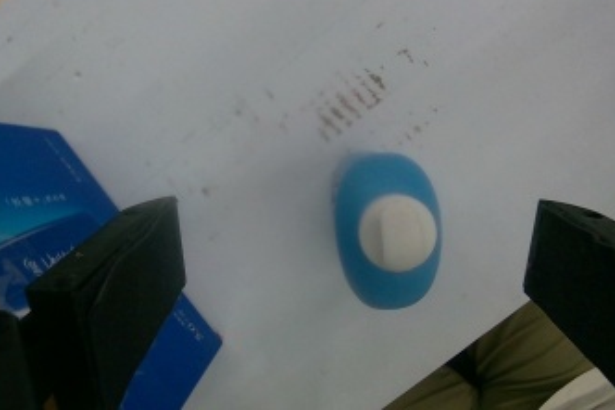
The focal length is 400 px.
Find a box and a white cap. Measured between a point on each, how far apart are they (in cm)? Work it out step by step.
Box: at (17, 203), depth ≈ 25.8 cm
White cap: at (399, 234), depth ≈ 16.4 cm
Difference in the image plane ≈ 22.7 cm
Depth difference = 25.8 − 16.4 = 9.4 cm
Straight-line distance = √(difference in the image plane² + depth difference²) = √(22.7² + 9.4²) = 24.6 cm
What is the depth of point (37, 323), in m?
0.061
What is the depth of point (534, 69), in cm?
34.7
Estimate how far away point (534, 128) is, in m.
0.350
